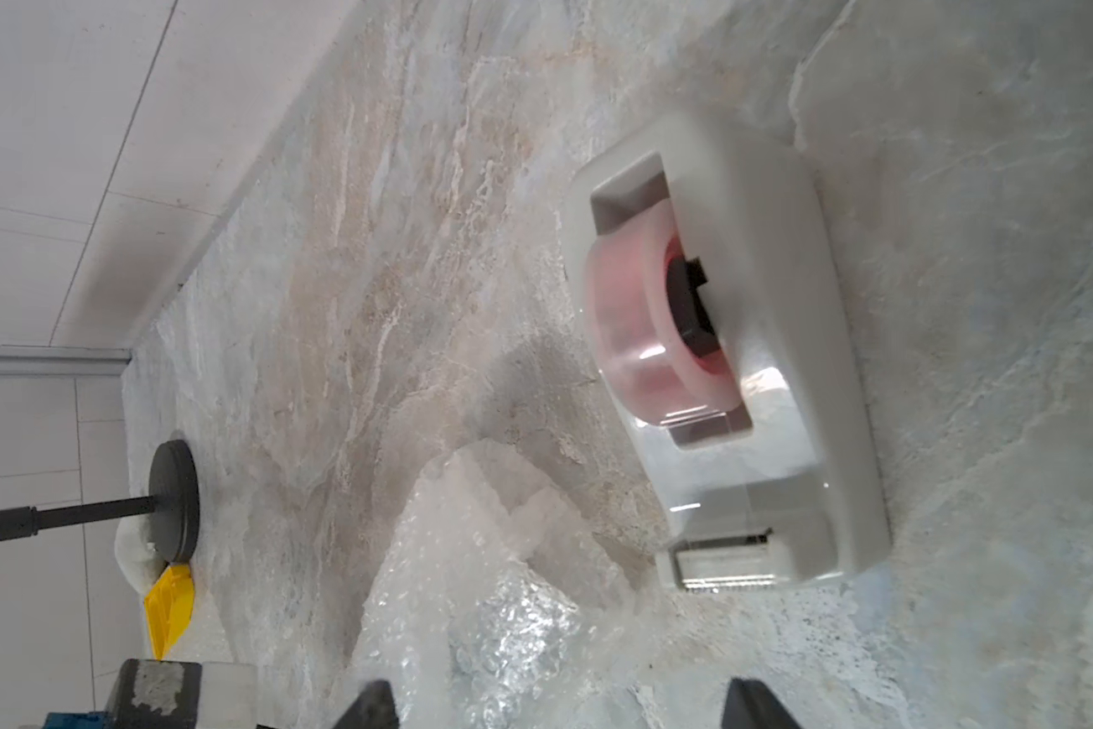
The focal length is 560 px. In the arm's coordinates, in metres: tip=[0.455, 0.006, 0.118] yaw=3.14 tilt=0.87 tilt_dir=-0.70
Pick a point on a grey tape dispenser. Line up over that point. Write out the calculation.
Grey tape dispenser: at (757, 372)
Where the gripper would land: (791, 572)
Gap right in the picture ~ 0.008 m (measured parallel to the ground, though from here the point appears left of the landing spot)
Gap up in the picture ~ 0.054 m
Picture right, in the arm's axes = (cos(yaw), sin(yaw)) = (cos(3.14), sin(3.14)) = (-1.000, 0.002)
Picture up, in the arm's axes = (-sin(yaw), cos(yaw)) = (-0.002, -1.000)
Move = gap right * picture right + gap up * picture up = 0.008 * (-1.000, 0.002) + 0.054 * (-0.002, -1.000) = (-0.008, -0.054) m
Target = tip + move = (0.455, 0.006) + (-0.008, -0.054) = (0.447, -0.048) m
Length of the move = sqrt((-0.008)**2 + (-0.054)**2) = 0.055 m
Lined up before moving (within 0.02 m)? 0.055 >= 0.02, so no
